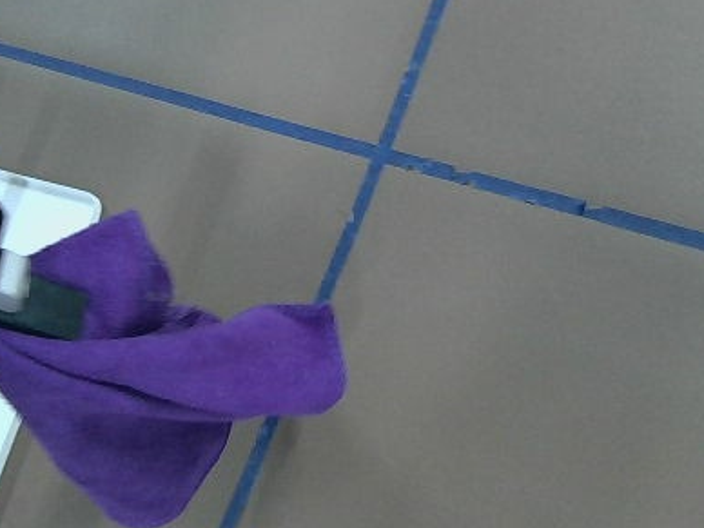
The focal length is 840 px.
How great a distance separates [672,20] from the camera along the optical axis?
50.4 cm

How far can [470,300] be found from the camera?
1.619ft

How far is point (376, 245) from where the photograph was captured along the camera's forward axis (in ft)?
1.700

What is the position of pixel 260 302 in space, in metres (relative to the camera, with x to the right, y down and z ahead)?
(-0.058, 0.024, 0.530)

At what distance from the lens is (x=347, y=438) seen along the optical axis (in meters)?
0.492

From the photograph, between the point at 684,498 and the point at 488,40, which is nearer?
the point at 684,498

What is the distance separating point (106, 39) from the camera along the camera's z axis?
0.619 m

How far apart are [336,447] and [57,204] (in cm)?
26.9

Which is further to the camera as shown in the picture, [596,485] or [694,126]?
[694,126]

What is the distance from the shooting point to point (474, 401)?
0.477 metres

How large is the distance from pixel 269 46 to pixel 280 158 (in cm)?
8.5

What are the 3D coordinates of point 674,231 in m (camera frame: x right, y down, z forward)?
(0.179, -0.018, 0.472)

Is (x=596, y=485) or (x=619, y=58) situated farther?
(x=619, y=58)

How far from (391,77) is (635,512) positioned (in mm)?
298

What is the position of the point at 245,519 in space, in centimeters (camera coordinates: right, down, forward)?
(-6.3, 15.2, 49.6)

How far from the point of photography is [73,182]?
1.949 feet

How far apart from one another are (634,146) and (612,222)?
0.048 m

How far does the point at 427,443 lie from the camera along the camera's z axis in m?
0.479

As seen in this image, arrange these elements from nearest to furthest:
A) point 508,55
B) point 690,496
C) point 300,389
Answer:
point 300,389 → point 690,496 → point 508,55

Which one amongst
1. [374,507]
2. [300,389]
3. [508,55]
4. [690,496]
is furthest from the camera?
[508,55]

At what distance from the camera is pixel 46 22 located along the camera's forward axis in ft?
2.097

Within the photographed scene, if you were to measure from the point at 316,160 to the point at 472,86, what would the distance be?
0.109 metres

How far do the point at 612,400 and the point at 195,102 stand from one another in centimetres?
33.6
